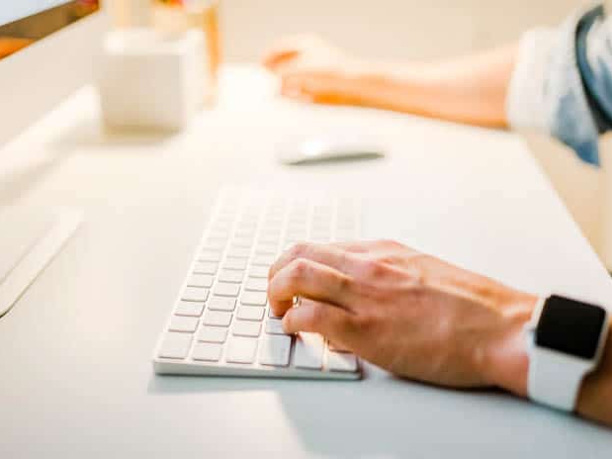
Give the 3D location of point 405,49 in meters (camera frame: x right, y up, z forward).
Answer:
(0.20, 0.36, 1.42)

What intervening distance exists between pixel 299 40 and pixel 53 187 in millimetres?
543

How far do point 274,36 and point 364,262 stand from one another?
1008mm

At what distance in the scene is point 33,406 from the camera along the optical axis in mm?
422

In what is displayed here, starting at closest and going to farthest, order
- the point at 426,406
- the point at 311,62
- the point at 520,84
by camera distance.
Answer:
the point at 426,406, the point at 520,84, the point at 311,62

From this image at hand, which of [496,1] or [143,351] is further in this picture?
[496,1]

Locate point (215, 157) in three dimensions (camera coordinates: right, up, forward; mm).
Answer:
(-109, 85, 843)

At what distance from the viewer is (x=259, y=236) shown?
2.01 feet

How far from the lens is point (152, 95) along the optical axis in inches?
36.0

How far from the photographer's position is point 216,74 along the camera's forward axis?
109 cm

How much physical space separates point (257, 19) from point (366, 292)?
3.40ft

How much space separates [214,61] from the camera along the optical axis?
1080 millimetres

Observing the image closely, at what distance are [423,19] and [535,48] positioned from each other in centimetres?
54

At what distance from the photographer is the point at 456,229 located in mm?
667

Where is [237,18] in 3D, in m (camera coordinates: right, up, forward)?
(-0.13, 0.42, 1.40)

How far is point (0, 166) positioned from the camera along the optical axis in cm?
80

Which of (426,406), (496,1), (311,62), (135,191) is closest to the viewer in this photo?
(426,406)

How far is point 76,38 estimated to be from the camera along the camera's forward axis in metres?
0.78

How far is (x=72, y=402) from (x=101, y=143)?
0.51 meters

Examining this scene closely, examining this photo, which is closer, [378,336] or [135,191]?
[378,336]

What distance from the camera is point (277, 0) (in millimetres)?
1381

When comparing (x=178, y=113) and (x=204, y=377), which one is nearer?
(x=204, y=377)

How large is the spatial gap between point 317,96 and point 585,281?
1.91ft
